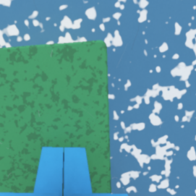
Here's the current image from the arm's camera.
How much further from the lens than pixel (66, 26) is pixel (155, 186)?
Options: 1.5cm | 6.1cm | 3.8cm | 2.4cm
3.8cm
How much further from the lens than the sponge at (39, 110) is pixel (140, 169)?
Options: 5.0cm | 7.7cm
5.0cm
How much is the distance from the sponge at (39, 110) to pixel (66, 26)?
Options: 10.5cm | 5.3cm
5.3cm
is pixel (33, 35) closer than 5cm to the camera
Options: No | Yes
No
Work out how far pixel (64, 12) is from the camera's viewpoint.
Options: 17.0cm | 5.5cm | 11.7cm | 8.0cm
11.7cm
Say how far pixel (64, 12) is from pixel (33, 35).
2.3cm
